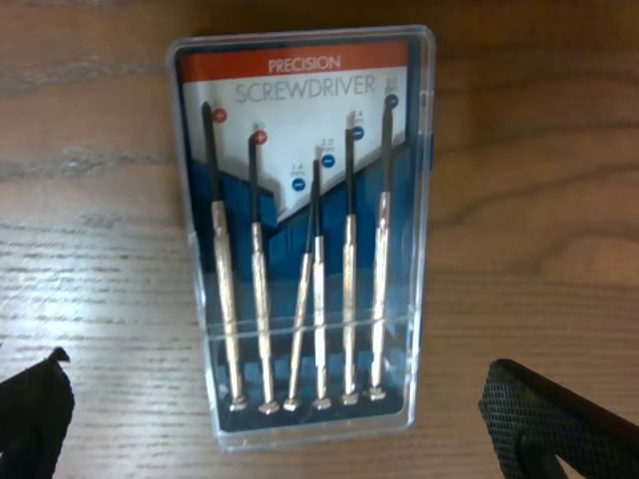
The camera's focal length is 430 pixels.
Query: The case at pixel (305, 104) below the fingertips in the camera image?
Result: no
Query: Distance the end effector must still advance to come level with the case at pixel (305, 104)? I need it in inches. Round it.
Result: approximately 2 inches
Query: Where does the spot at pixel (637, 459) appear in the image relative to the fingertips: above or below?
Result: below
